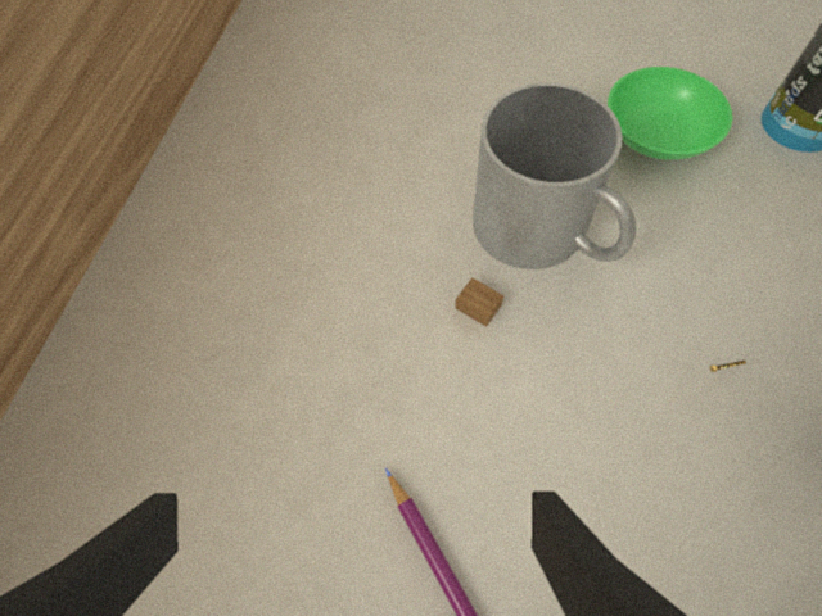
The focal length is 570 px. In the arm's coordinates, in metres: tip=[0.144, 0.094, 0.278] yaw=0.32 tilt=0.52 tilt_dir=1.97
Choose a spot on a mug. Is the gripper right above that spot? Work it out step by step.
Mug: at (549, 152)
Spot straight below the gripper: (406, 575)
Gap right in the image: about 0.113 m
Gap up in the image: about 0.296 m
Image right, in the arm's axes = (cos(yaw), sin(yaw)) = (cos(0.32), sin(0.32)) = (0.949, 0.315)
Image up, in the arm's axes = (-sin(yaw), cos(yaw)) = (-0.315, 0.949)
Move = gap right * image right + gap up * image up = 0.113 * (0.949, 0.315) + 0.296 * (-0.315, 0.949) = (0.014, 0.316) m
Goal = tip + move = (0.144, 0.094) + (0.014, 0.316) = (0.158, 0.410) m
Length of the move = sqrt(0.014^2 + 0.316^2) = 0.316 m
Lined up (within 0.02 m)? 0.316 >= 0.02, so no
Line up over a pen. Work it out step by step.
Pen: at (432, 551)
Spot straight below the gripper: (406, 575)
Gap right in the image: about 0.016 m
Gap up in the image: about 0.013 m
Image right, in the arm's axes = (cos(yaw), sin(yaw)) = (cos(0.32), sin(0.32)) = (0.949, 0.315)
Image up, in the arm's axes = (-sin(yaw), cos(yaw)) = (-0.315, 0.949)
Move = gap right * image right + gap up * image up = 0.016 * (0.949, 0.315) + 0.013 * (-0.315, 0.949) = (0.011, 0.017) m
Goal = tip + move = (0.144, 0.094) + (0.011, 0.017) = (0.155, 0.111) m
Length of the move = sqrt(0.011^2 + 0.017^2) = 0.02025 m
Lined up before the move (within 0.02 m)? 0.02025 >= 0.02, so no
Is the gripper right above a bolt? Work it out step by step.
Bolt: at (726, 366)
Spot straight below the gripper: (406, 575)
Gap right in the image: about 0.221 m
Gap up in the image: about 0.128 m
Image right, in the arm's axes = (cos(yaw), sin(yaw)) = (cos(0.32), sin(0.32)) = (0.949, 0.315)
Image up, in the arm's axes = (-sin(yaw), cos(yaw)) = (-0.315, 0.949)
Move = gap right * image right + gap up * image up = 0.221 * (0.949, 0.315) + 0.128 * (-0.315, 0.949) = (0.169, 0.191) m
Goal = tip + move = (0.144, 0.094) + (0.169, 0.191) = (0.313, 0.285) m
Length of the move = sqrt(0.169^2 + 0.191^2) = 0.255 m
Lined up (within 0.02 m)? 0.255 >= 0.02, so no
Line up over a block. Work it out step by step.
Block: at (479, 302)
Spot straight below the gripper: (406, 575)
Gap right in the image: about 0.053 m
Gap up in the image: about 0.176 m
Image right, in the arm's axes = (cos(yaw), sin(yaw)) = (cos(0.32), sin(0.32)) = (0.949, 0.315)
Image up, in the arm's axes = (-sin(yaw), cos(yaw)) = (-0.315, 0.949)
Move = gap right * image right + gap up * image up = 0.053 * (0.949, 0.315) + 0.176 * (-0.315, 0.949) = (-0.005, 0.184) m
Goal = tip + move = (0.144, 0.094) + (-0.005, 0.184) = (0.139, 0.278) m
Length of the move = sqrt((-0.005)^2 + 0.184^2) = 0.184 m
Lined up before the move (within 0.02 m)? 0.184 >= 0.02, so no
